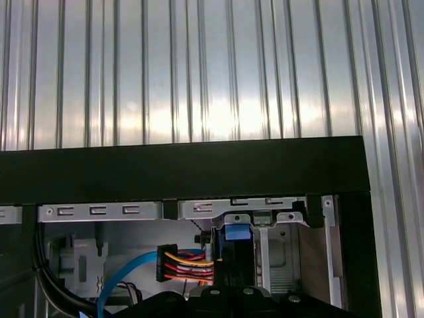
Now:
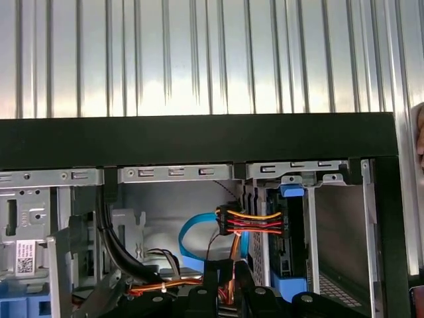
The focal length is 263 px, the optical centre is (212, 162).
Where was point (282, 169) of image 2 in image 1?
[220, 208]
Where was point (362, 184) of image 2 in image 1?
[323, 226]
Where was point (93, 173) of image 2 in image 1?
[10, 211]
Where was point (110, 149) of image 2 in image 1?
[27, 185]
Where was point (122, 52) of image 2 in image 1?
[101, 73]
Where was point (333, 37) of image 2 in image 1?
[328, 43]
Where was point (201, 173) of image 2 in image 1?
[125, 212]
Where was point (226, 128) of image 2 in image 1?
[152, 161]
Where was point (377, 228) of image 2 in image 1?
[344, 282]
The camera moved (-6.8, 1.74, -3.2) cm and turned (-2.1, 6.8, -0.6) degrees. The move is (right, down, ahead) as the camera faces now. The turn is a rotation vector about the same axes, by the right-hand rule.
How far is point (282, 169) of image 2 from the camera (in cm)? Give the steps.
In image 1: (220, 208)
Lens distortion: small
Corrected for the turn = (220, 208) rotated by (2.1, -6.8, 0.6) degrees = (188, 198)
Disparity in x = 188 − 282 = -94 px
Pixels from centre = 188 − 212 = -24 px
Depth = (focal length × move right − pixels from centre × move ahead) / disparity = (263 × (-6.8) − (-24) × (-3.2)) / (-94) = (-1788.4 − 76.8) / (-94) = -1865.2 / (-94) = 19.8 cm
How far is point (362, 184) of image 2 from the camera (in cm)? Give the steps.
In image 1: (323, 226)
Lens distortion: small
Corrected for the turn = (323, 226) rotated by (2.1, -6.8, 0.6) degrees = (287, 214)
Disparity in x = 287 − 362 = -75 px
Pixels from centre = 287 − 212 = 75 px
Depth = (focal length × move right − pixels from centre × move ahead) / disparity = (263 × (-6.8) − 75 × (-3.2)) / (-75) = (-1788.4 − (-240)) / (-75) = -1548.4 / (-75) = 20.6 cm
